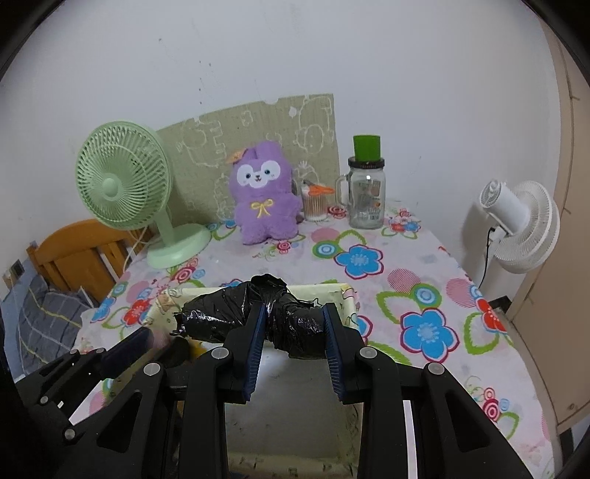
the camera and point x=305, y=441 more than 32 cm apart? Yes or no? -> no
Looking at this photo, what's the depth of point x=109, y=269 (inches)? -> approx. 25.6 in
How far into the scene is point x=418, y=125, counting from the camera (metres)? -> approx. 0.442 m
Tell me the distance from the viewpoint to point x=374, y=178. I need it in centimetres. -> approx. 38.0 cm
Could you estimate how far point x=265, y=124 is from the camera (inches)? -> approx. 17.8 in
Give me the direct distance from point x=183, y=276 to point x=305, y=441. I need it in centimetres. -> approx. 35.4 cm
